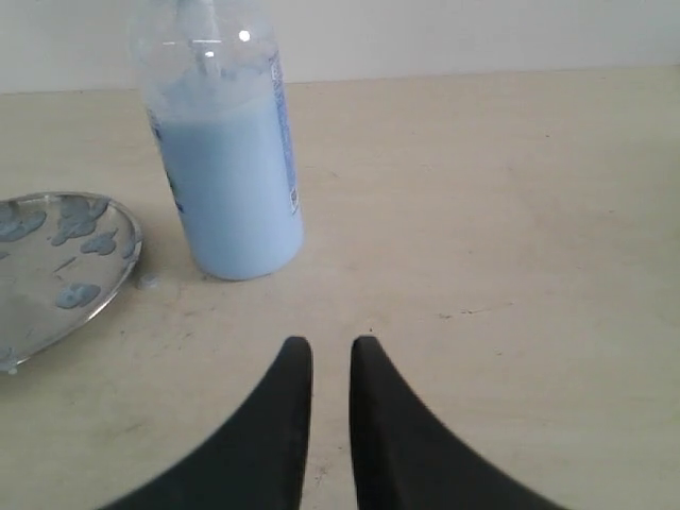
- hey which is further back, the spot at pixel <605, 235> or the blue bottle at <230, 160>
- the spot at pixel <605, 235>
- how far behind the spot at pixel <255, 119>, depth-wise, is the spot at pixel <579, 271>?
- about 2.0 inches
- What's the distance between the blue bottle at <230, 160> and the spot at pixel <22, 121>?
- about 18.4 inches
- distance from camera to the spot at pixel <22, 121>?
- about 25.5 inches
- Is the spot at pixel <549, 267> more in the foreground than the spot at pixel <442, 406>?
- no
